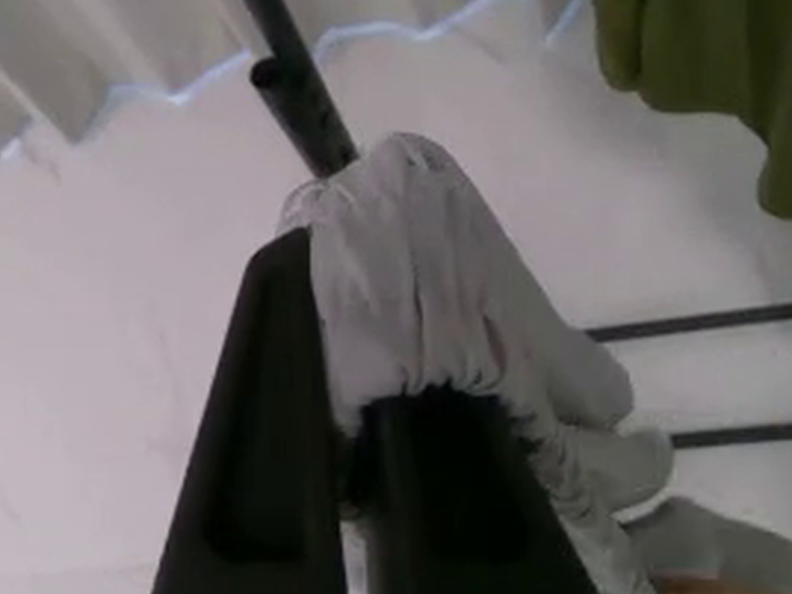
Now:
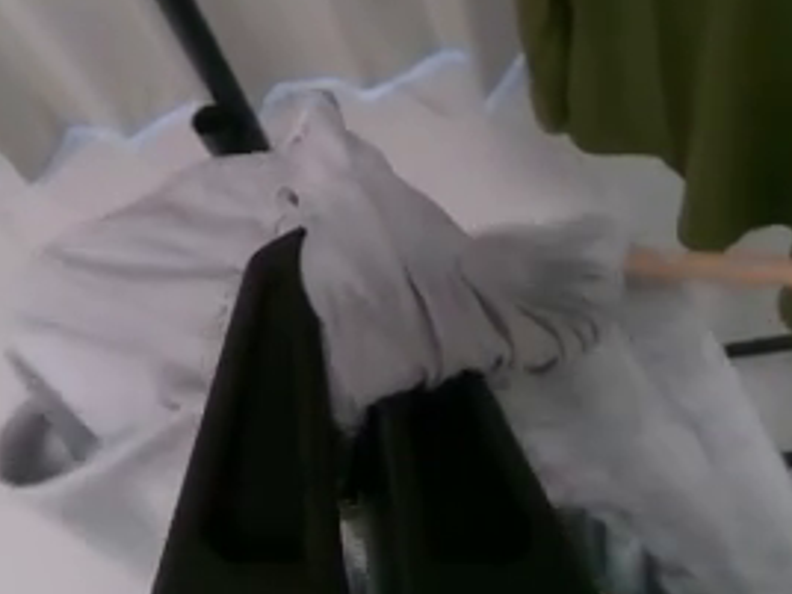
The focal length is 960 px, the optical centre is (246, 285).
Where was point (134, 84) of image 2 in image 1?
[179, 41]
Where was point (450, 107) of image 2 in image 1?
[508, 51]
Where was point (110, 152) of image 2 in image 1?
[156, 109]
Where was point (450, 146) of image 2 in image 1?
[508, 94]
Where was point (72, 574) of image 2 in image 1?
[118, 525]
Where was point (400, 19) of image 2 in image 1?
out of view
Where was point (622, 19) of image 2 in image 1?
out of view
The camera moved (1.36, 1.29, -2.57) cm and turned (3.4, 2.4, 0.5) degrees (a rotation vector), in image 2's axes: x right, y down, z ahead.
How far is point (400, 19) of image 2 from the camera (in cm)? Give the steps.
Same point in image 1: out of view, so can't triangulate
Depth ~ 145.4 cm
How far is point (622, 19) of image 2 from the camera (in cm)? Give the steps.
Same point in image 1: out of view, so can't triangulate
Depth ~ 70.4 cm
